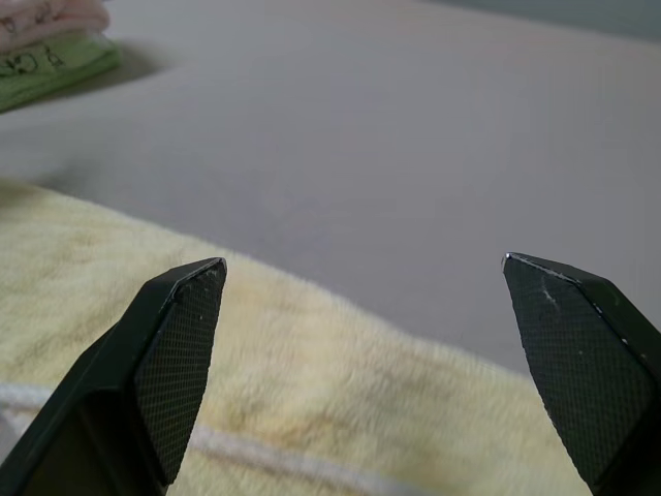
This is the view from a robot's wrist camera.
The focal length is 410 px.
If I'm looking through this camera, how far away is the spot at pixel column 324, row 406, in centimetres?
17.5 centimetres
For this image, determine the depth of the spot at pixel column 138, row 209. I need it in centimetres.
29.0 centimetres
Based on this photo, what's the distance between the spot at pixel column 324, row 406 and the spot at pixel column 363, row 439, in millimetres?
21 millimetres
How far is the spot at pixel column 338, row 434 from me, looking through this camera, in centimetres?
16.9 centimetres
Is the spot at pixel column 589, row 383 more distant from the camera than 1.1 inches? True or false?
True
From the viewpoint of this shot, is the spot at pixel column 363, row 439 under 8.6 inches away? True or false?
True
